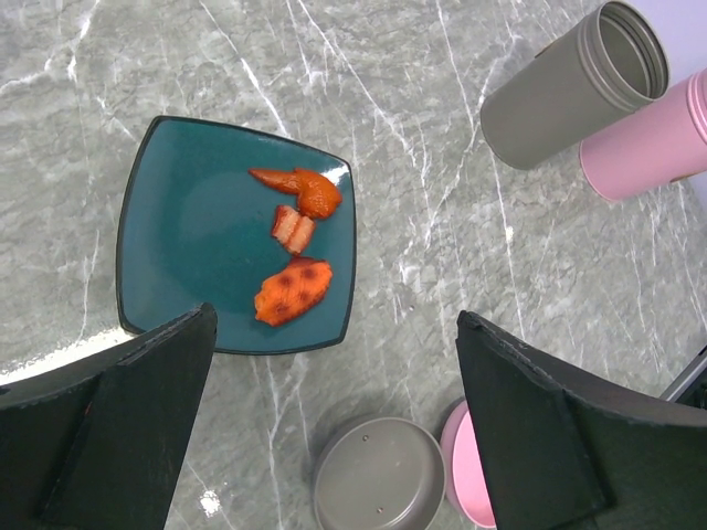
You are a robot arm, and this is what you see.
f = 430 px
What distance is the spot at (134, 491) from the camera at? A rough figure will do.
=> around 10 cm
What distance is the spot at (550, 165) from the camera at? A rough figure will do.
=> around 56 cm
What distance is the spot at (167, 285) from the camera at? A rough figure will do.
=> around 32 cm
What distance is the spot at (425, 494) from the camera at? A rough figure will do.
=> around 36 cm
What distance is the spot at (573, 496) from the camera at? A rough figure will do.
=> around 7 cm
What distance is the spot at (476, 331) from the camera at? A rough figure will do.
=> around 13 cm
Is the spot at (109, 316) at less than 50 cm from the camera? Return a boolean.
=> true
